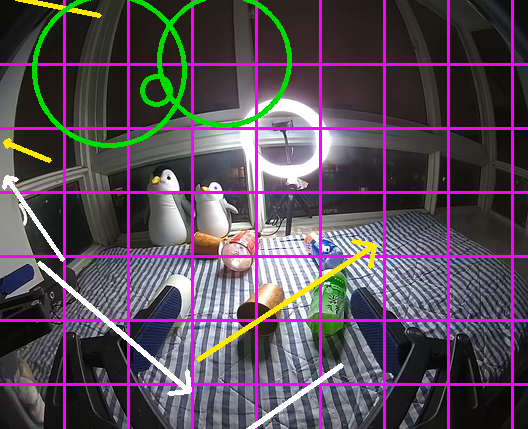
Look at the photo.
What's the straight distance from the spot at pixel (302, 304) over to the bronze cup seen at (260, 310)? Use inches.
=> 4.5 inches.
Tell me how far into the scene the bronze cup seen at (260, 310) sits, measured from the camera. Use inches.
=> 12.4 inches.
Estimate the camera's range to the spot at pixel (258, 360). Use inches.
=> 10.7 inches.
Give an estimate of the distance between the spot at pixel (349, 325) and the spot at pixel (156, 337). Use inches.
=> 13.2 inches.
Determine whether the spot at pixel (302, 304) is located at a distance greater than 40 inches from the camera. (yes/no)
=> No.
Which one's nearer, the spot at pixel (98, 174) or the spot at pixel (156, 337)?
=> The spot at pixel (156, 337).
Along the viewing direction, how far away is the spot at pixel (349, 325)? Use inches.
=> 12.5 inches.
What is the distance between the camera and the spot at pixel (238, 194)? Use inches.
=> 30.9 inches.
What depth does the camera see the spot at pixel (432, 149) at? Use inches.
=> 27.0 inches.
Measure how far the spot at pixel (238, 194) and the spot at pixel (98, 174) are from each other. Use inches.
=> 25.9 inches.
